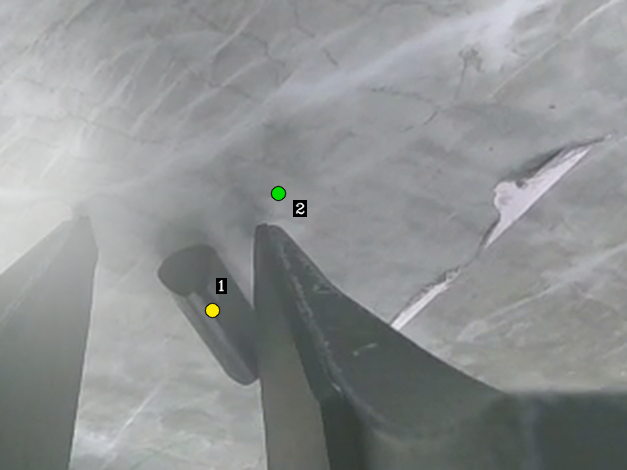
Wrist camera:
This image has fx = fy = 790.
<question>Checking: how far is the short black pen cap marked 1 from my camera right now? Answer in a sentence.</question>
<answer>Seen from the camera, the short black pen cap marked 1 lies at a depth of 154 mm.</answer>
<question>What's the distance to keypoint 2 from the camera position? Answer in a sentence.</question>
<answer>Keypoint 2 sits 150 mm from the camera.</answer>
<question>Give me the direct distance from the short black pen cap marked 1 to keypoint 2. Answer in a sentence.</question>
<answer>The vector from the short black pen cap marked 1 to keypoint 2 has a length of 26 mm.</answer>
